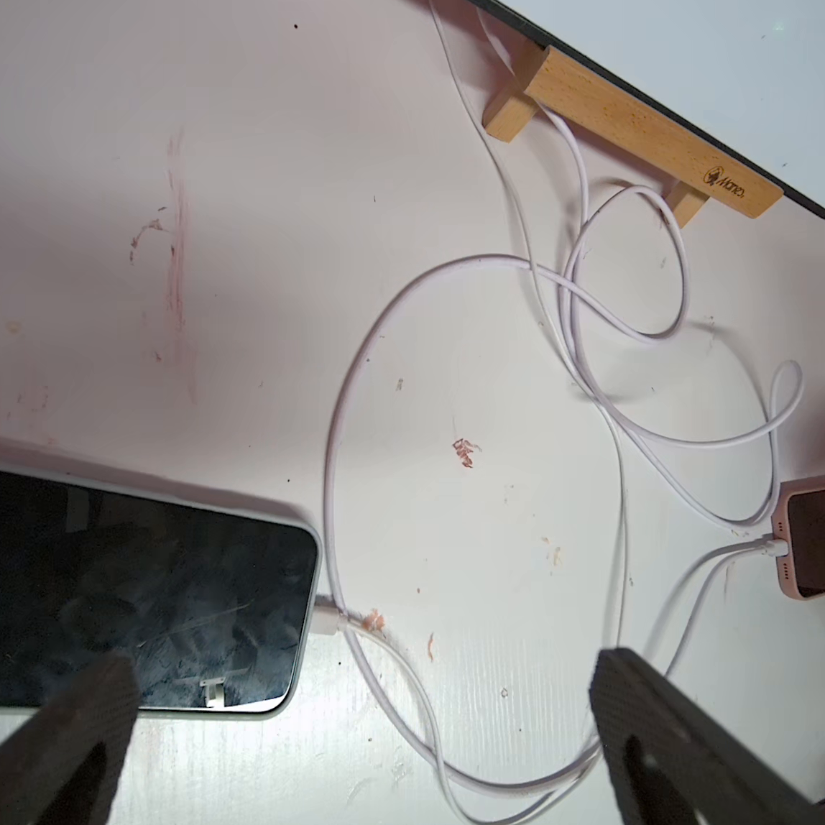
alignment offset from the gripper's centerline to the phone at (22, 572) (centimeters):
left by 11.7, then down by 3.6
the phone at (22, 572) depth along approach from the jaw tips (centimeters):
6.0
